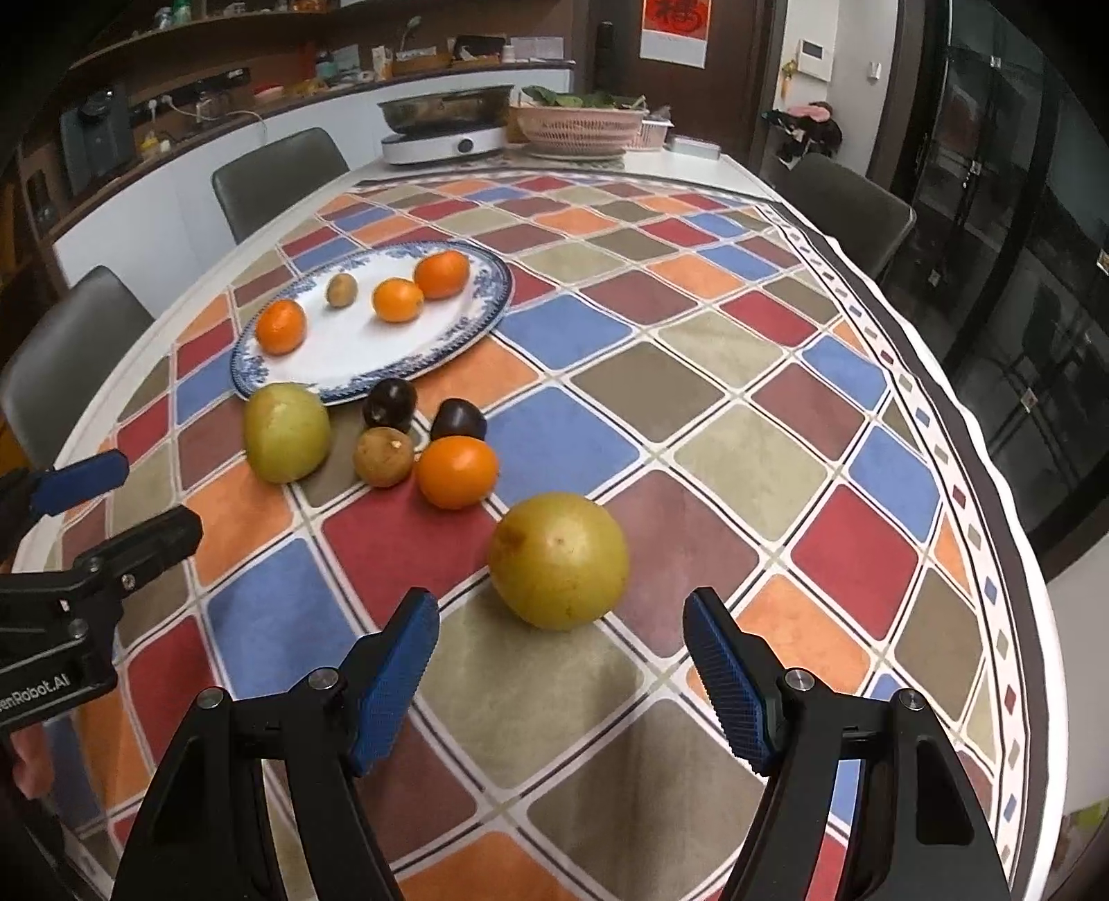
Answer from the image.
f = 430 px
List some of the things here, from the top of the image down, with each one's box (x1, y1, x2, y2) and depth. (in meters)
pink plastic basket: [516, 105, 645, 156], 0.521 m
pink plastic basket: [627, 119, 672, 150], 0.691 m
white induction cooker: [382, 127, 507, 166], 0.553 m
gray chair: [211, 128, 349, 243], 0.550 m
gray chair: [778, 154, 916, 280], 0.433 m
blue white oval plate: [231, 240, 513, 405], 0.247 m
orange tangerine: [414, 250, 470, 300], 0.263 m
orange tangerine: [372, 277, 424, 324], 0.248 m
orange tangerine: [254, 299, 307, 356], 0.232 m
orange tangerine: [415, 435, 499, 510], 0.168 m

